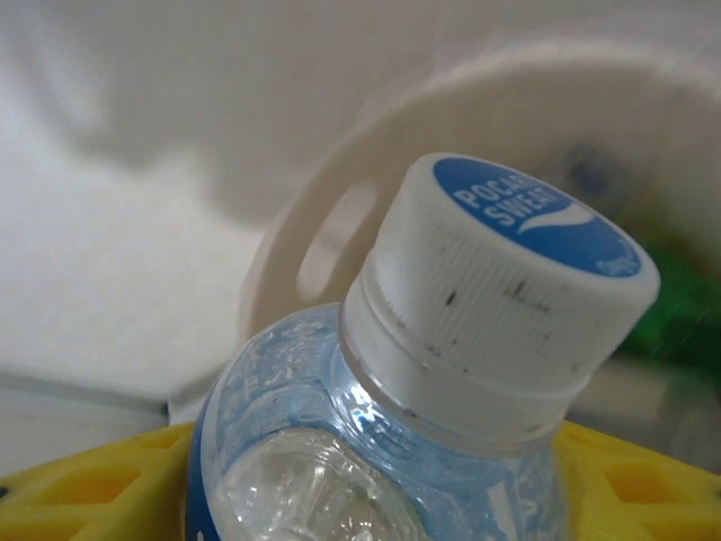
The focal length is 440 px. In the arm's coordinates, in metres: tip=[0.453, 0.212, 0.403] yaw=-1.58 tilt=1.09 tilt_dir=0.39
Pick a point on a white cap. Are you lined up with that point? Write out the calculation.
White cap: pixel (497, 290)
Where the gripper would land, going straight down: (363, 445)
Error right in the image ≈ 0.042 m
Error up in the image ≈ 0.012 m
Image right, in the arm's axes = (cos(yaw), sin(yaw)) = (cos(-1.58), sin(-1.58)) = (-0.009, -1.000)
Image up, in the arm's axes = (-sin(yaw), cos(yaw)) = (1.000, -0.009)
Move = error right × image right + error up × image up = 0.042 × (-0.009, -1.000) + 0.012 × (1.000, -0.009) = (0.012, -0.042) m
New position = tip + move = (0.453, 0.212) + (0.012, -0.042) = (0.465, 0.170) m
Length of the move = √(0.012² + (-0.042)²) = 0.044 m
Lined up (within 0.02 m)? 0.044 ≥ 0.02, so no
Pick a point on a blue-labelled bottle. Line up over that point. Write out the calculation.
Blue-labelled bottle: pixel (391, 414)
Where the gripper would land, going straight down: (363, 445)
Error right in the image ≈ 0.021 m
Error up in the image ≈ 0.000 m
Image right, in the arm's axes = (cos(yaw), sin(yaw)) = (cos(-1.58), sin(-1.58)) = (-0.009, -1.000)
Image up, in the arm's axes = (-sin(yaw), cos(yaw)) = (1.000, -0.009)
Move = error right × image right + error up × image up = 0.021 × (-0.009, -1.000) + 0.000 × (1.000, -0.009) = (0.000, -0.021) m
New position = tip + move = (0.453, 0.212) + (0.000, -0.021) = (0.453, 0.191) m
Length of the move = √(0.000² + (-0.021)²) = 0.021 m
Lined up before moving (within 0.02 m)? 0.021 ≥ 0.02, so no
